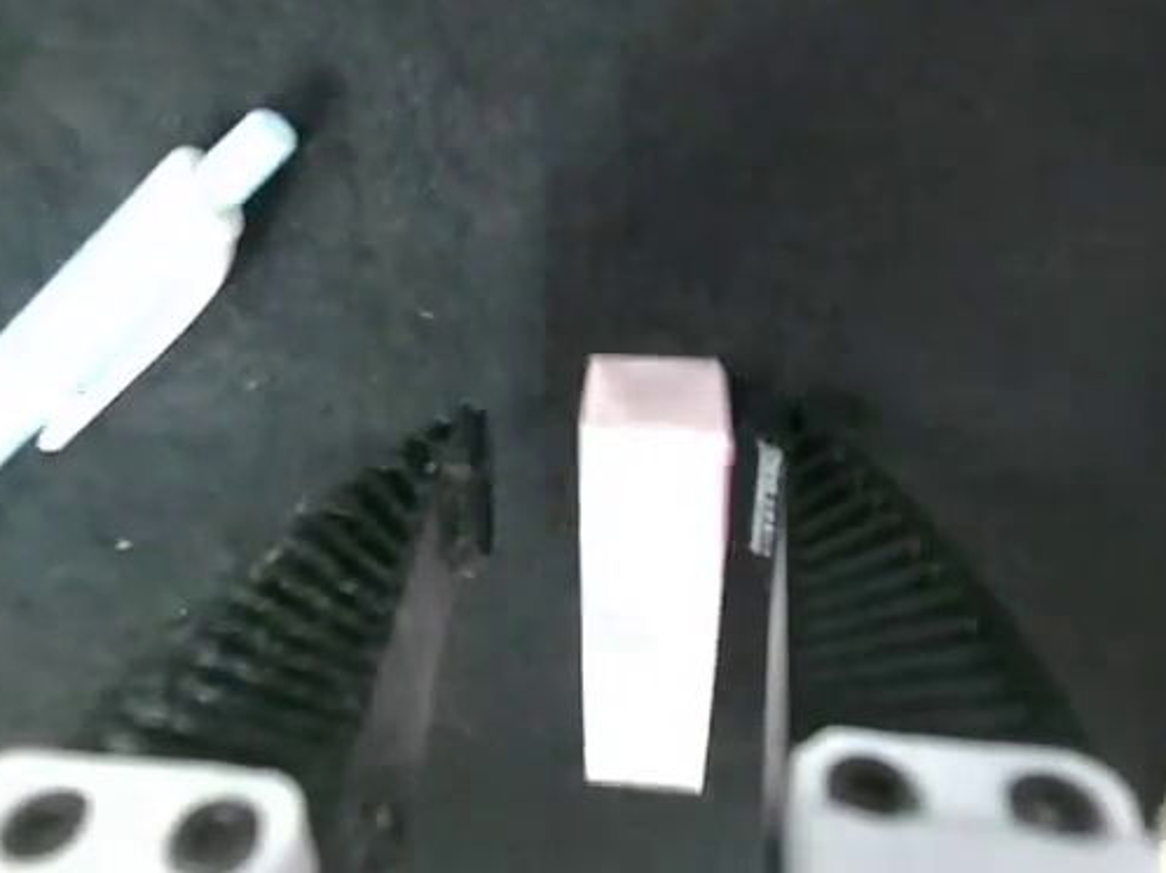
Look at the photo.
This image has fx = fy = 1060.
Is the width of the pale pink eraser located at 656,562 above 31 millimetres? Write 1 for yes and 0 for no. 0
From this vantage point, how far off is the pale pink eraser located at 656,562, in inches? 4.9 inches
